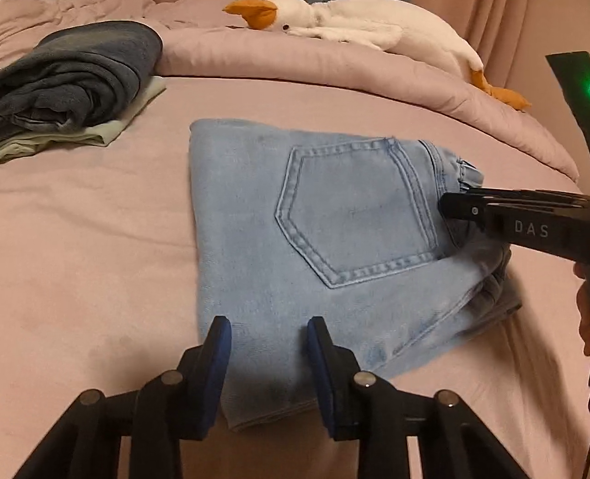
**Question:** What is the distance between the point at <83, 55> and the light blue jeans near <319, 241>, measured point to point?
**Answer:** A straight line from the point at <83, 55> to the light blue jeans near <319, 241> would be 29.7 centimetres long.

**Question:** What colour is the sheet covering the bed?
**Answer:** Pale pink

**Question:** Tell me the distance from the camera to the plush goose near <356, 21>.
**Answer:** The photo places the plush goose near <356, 21> at a depth of 52.6 centimetres.

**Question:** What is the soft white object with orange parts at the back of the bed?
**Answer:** It is a plush goose toy.

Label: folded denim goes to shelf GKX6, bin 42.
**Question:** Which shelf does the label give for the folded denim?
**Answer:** Shelf GKX6

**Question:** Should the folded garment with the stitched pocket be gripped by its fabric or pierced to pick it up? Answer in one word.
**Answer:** Gripped

